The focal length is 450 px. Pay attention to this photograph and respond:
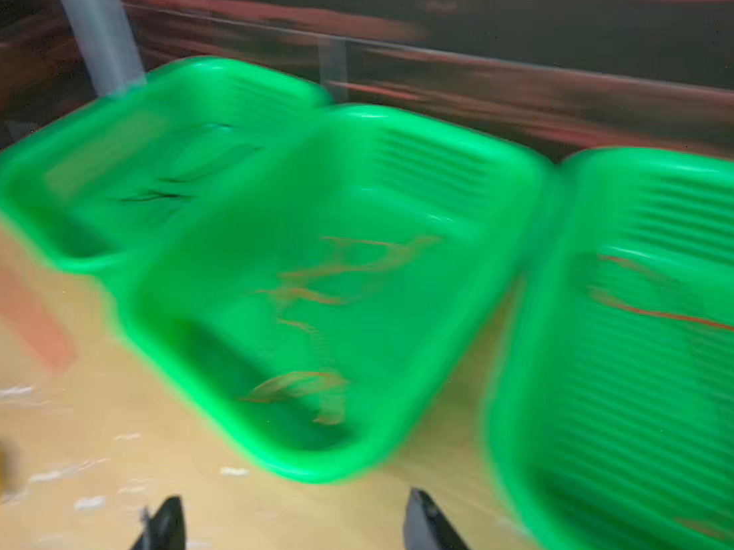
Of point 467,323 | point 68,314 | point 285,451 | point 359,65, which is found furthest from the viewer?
point 359,65

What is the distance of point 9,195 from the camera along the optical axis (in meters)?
0.456

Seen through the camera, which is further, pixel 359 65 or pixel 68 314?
pixel 359 65

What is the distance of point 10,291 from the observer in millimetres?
464

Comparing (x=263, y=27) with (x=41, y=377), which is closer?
(x=41, y=377)

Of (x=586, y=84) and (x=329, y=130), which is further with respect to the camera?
(x=329, y=130)

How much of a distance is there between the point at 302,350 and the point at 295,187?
185mm

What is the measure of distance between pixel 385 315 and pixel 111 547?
0.956 ft

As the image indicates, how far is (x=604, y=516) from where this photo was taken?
0.343 m

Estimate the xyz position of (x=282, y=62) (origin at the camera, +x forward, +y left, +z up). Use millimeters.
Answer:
(592, 118, 273)

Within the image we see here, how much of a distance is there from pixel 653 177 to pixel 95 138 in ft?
2.080

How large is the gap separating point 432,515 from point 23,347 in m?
0.497

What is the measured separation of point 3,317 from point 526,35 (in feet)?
2.010

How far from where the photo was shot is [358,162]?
1.820 ft

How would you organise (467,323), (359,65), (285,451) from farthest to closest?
(359,65) → (467,323) → (285,451)

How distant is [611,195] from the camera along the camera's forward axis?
1.574 ft

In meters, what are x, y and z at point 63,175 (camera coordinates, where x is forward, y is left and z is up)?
(0.520, 0.397, 0.122)

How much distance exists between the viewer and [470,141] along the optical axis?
0.483 m

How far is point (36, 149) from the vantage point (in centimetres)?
48.7

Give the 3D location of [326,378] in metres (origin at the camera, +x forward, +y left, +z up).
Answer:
(0.401, 0.039, -0.086)

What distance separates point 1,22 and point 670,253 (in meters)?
0.904

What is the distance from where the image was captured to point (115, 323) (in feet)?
1.064

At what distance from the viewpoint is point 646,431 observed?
385mm
